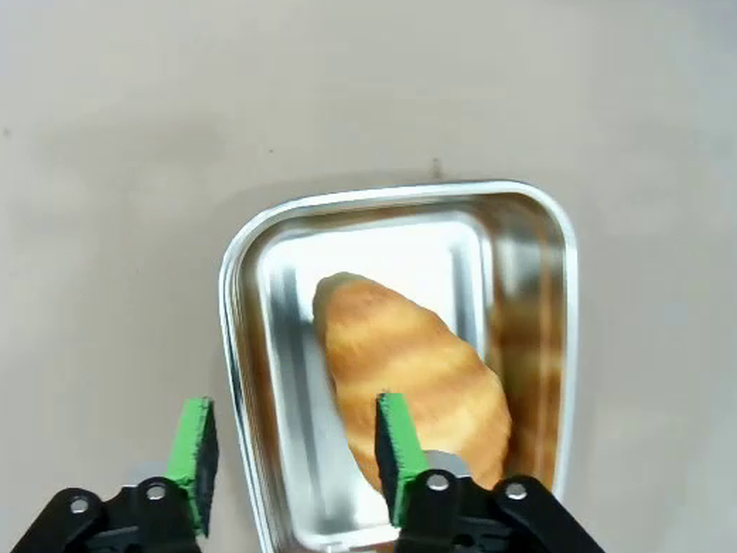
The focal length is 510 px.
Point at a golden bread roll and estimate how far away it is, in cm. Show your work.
Position in the image: (386, 342)
Edges: (337, 401), (482, 362)
Span in the image = √((482 - 337)² + (401 - 362)²) = 150 px
Real span ≈ 6.2 cm
Depth = focal length · real span / span in the image = 510 · 6.2 / 150 = 21.1 cm
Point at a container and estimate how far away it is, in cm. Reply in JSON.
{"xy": [481, 252], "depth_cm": 22.5}
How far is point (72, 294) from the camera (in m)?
0.209
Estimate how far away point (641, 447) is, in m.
0.270
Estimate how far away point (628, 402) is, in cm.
26.1
